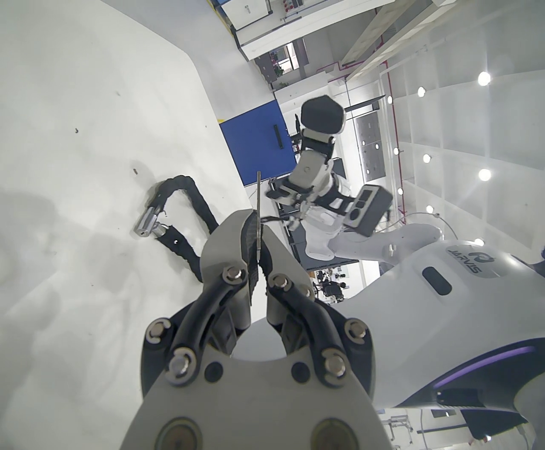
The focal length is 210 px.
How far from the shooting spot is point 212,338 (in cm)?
7.5

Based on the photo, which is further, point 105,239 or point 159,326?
point 105,239

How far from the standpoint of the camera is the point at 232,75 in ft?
13.098

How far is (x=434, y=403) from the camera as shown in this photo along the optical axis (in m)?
0.292

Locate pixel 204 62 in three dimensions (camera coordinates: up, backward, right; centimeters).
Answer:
(231.3, -274.4, -78.0)

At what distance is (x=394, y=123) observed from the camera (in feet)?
17.690

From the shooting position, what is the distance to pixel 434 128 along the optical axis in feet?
13.179

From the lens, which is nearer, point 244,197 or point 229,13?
point 244,197

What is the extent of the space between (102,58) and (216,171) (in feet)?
1.169

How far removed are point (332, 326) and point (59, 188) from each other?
284 millimetres

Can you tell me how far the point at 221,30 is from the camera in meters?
4.013

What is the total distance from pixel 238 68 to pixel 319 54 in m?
2.703

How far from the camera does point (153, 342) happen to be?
0.227 feet

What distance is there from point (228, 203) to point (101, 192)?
1.315ft

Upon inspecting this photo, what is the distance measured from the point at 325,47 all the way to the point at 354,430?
7573 millimetres

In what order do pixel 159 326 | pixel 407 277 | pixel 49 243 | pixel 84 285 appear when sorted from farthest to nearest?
1. pixel 407 277
2. pixel 84 285
3. pixel 49 243
4. pixel 159 326

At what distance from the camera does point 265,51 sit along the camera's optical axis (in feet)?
15.987

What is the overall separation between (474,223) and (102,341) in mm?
5442

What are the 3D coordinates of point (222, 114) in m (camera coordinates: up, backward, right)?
(1.681, -2.968, -0.554)

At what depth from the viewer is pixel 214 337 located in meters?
0.076

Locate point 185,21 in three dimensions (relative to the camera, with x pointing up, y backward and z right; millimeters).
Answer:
(2645, -2419, -964)

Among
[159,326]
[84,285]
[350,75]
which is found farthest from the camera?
[350,75]

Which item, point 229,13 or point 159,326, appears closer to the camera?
point 159,326
